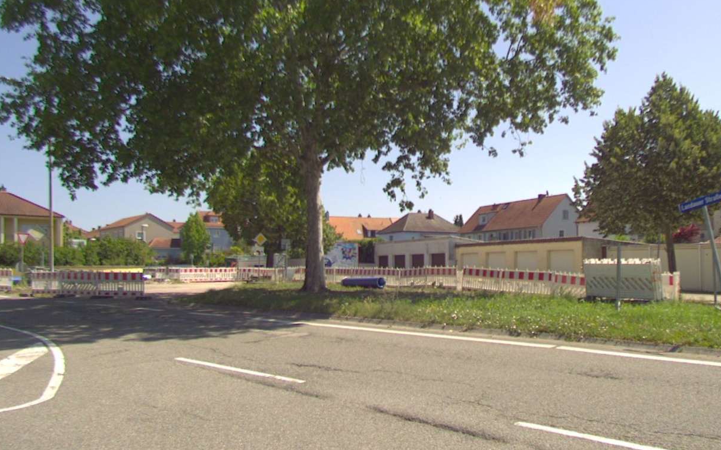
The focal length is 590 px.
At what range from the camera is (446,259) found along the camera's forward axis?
45.8 metres

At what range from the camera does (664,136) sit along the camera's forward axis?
20.6 metres

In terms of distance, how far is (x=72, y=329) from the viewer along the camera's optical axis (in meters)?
13.8

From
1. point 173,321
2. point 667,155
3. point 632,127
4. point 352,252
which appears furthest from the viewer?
point 352,252

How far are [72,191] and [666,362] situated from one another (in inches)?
812

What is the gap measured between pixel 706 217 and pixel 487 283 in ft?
30.7

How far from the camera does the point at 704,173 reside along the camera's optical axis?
19.7 m

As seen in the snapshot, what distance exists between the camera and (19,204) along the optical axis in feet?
231

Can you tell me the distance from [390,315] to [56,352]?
21.3ft

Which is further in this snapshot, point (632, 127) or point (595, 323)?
point (632, 127)

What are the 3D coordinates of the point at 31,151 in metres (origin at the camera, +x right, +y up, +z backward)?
(-11.50, 2.48, -22.01)

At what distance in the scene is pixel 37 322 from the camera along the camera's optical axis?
15.5 m

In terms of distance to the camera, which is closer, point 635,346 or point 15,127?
point 635,346

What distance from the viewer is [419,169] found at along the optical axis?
20.7 meters

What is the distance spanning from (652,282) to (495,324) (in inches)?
223

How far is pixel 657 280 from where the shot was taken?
46.7 ft

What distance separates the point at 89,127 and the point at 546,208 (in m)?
60.3

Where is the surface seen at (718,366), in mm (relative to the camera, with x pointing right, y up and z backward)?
(4414, -1696, -6925)

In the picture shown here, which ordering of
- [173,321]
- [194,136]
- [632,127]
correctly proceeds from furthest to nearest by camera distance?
1. [632,127]
2. [194,136]
3. [173,321]

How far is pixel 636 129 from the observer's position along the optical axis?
2186cm

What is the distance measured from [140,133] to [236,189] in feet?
36.3

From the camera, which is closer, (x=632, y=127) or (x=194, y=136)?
(x=194, y=136)

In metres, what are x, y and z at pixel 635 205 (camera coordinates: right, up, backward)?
(11.09, 0.75, -23.20)
